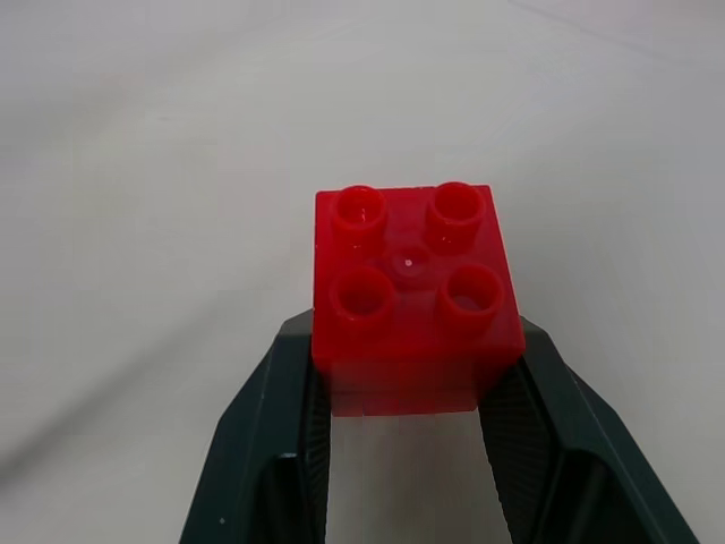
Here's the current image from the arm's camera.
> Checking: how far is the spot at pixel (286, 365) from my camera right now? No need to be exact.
Maybe 68 mm.
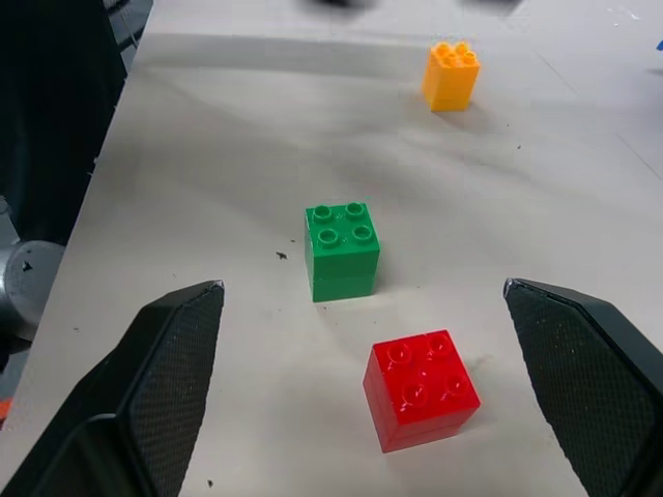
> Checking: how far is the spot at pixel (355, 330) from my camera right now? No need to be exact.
Maybe 190 mm.
